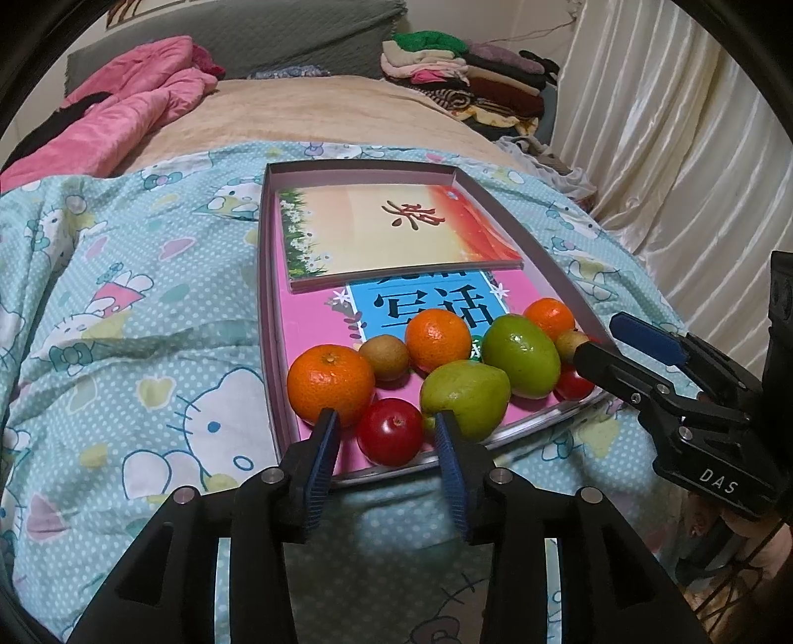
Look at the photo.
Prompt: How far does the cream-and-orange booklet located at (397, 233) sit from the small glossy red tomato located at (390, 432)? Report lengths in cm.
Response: 17.3 cm

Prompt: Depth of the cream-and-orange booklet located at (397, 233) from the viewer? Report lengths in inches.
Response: 9.5 in

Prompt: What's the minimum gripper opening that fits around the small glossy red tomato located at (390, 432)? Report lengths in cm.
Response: 2.9 cm

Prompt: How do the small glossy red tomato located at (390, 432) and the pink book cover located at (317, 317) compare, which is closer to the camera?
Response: The small glossy red tomato

